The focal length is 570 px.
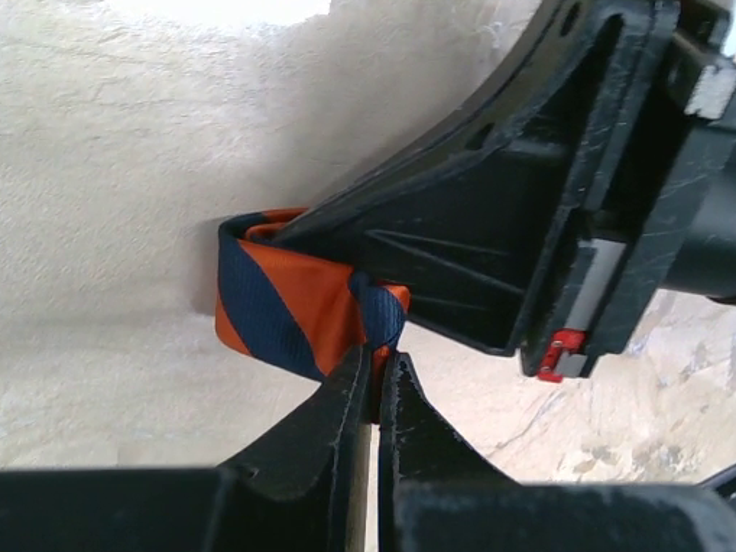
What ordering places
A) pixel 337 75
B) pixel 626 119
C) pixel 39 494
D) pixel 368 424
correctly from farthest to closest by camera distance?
pixel 337 75 → pixel 626 119 → pixel 368 424 → pixel 39 494

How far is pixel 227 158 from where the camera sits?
174 millimetres

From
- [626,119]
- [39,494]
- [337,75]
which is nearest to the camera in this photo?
[39,494]

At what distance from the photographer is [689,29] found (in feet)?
0.38

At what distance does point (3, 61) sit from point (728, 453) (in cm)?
49.8

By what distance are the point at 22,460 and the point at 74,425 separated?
1.6 cm

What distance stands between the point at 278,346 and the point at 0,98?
94 millimetres

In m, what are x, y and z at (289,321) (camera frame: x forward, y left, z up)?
(0.161, 0.022, -0.013)

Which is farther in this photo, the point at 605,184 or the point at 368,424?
the point at 605,184

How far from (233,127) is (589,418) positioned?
0.25 meters

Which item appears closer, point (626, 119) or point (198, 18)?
point (626, 119)

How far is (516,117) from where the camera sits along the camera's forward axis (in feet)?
0.42

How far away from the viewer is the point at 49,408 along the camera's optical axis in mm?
174

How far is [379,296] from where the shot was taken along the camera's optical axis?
14.0 cm

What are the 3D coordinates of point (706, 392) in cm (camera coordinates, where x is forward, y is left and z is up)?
(36.9, -23.2, -8.0)

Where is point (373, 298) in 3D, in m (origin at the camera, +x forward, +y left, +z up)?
(0.140, -0.002, -0.005)

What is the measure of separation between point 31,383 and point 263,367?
0.228 ft

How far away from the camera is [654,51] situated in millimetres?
111

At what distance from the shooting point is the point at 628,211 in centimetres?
13.0

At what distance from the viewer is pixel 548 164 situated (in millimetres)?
134

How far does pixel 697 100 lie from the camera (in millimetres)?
100

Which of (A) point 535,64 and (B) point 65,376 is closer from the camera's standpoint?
(A) point 535,64

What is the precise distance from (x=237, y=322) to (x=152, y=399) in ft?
0.15
